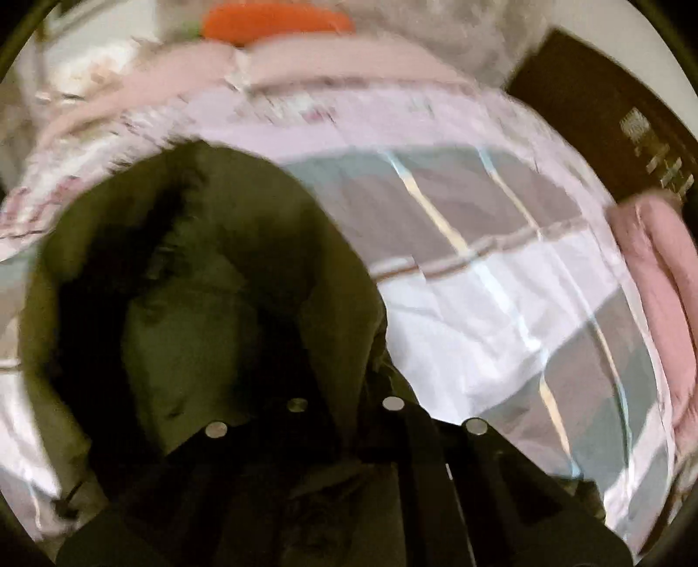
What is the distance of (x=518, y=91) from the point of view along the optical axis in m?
0.912

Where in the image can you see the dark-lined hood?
[183, 284]

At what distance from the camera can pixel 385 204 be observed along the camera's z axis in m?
0.316

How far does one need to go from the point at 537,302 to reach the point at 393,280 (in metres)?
0.197

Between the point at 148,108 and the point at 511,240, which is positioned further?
the point at 148,108

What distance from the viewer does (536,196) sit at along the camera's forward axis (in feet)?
1.323

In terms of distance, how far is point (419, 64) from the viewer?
0.626 meters

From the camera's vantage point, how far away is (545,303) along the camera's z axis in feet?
0.905

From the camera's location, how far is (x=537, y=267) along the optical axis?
0.306 metres

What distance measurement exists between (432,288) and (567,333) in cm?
21.3

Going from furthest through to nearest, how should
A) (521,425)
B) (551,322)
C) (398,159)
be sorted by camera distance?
(398,159), (551,322), (521,425)

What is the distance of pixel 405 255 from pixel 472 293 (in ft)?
0.279

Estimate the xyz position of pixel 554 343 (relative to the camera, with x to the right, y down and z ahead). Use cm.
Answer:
(25.4, 7.2, 24.8)

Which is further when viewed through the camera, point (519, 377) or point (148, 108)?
point (148, 108)

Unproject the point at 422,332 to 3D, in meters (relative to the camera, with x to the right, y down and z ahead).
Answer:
(0.071, 0.043, 0.236)

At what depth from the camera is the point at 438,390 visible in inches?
8.22

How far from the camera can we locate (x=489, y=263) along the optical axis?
11.52 inches

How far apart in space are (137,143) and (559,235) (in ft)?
2.616
